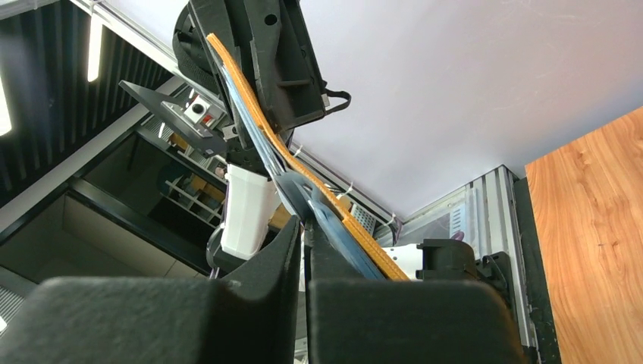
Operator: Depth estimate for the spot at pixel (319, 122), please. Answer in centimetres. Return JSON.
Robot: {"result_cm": 72.7}
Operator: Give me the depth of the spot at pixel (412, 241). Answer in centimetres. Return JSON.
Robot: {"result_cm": 76.3}
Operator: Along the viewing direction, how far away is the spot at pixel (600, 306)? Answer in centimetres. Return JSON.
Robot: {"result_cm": 37.4}
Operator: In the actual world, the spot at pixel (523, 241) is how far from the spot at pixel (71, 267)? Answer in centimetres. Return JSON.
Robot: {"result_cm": 463.4}
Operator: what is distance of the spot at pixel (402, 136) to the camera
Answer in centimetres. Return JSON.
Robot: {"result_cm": 68.8}
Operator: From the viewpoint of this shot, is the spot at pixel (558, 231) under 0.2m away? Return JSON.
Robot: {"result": false}
